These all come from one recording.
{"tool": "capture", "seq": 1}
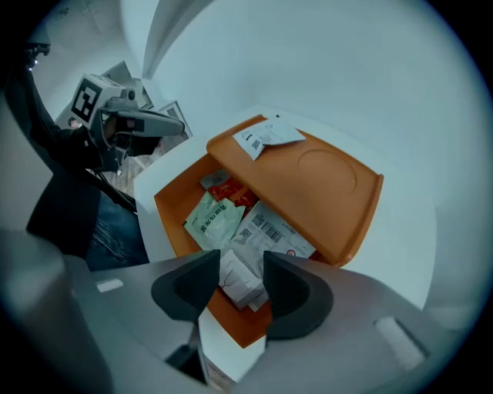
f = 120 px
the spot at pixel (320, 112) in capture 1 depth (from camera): 12 inches
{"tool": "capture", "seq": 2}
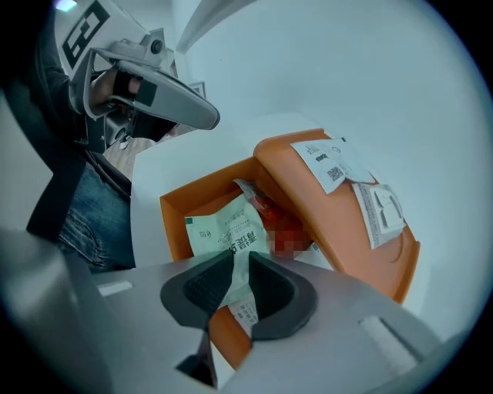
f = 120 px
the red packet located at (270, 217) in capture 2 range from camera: 6 inches
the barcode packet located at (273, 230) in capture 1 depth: 6 inches
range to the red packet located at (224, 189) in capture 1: 8 inches
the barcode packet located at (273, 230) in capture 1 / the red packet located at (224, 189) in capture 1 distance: 4 inches
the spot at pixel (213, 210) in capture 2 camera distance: 7 inches
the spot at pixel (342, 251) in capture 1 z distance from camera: 3 inches
